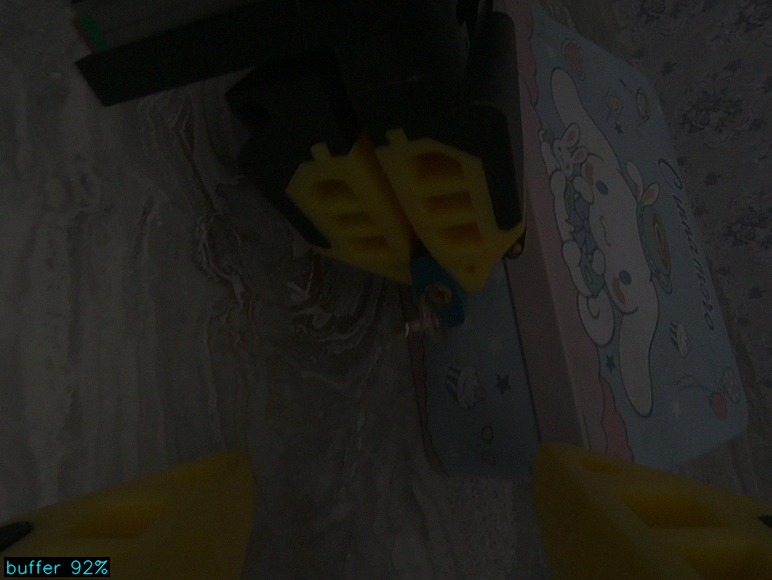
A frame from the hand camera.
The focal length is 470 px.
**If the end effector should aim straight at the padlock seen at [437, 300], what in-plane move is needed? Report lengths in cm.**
right 1.4 cm, up 1.1 cm

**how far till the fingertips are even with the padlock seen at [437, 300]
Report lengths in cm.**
5.4 cm

